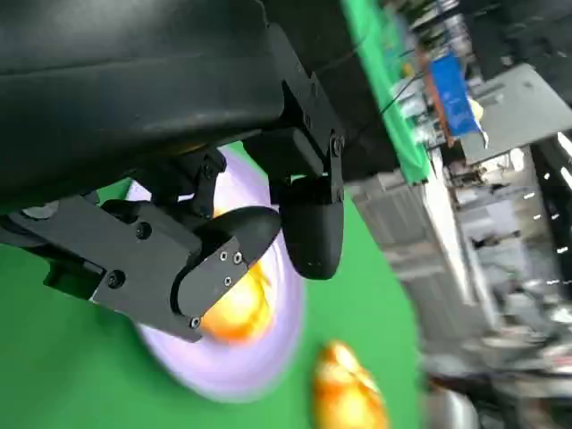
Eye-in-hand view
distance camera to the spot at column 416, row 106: 996 millimeters.
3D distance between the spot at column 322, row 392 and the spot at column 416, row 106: 872 millimeters.
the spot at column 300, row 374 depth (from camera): 354 millimeters.
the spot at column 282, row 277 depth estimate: 355 millimeters.
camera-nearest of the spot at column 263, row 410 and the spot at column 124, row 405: The spot at column 124, row 405.
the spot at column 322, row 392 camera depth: 349 millimeters.
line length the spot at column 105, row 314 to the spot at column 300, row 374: 219 millimeters.
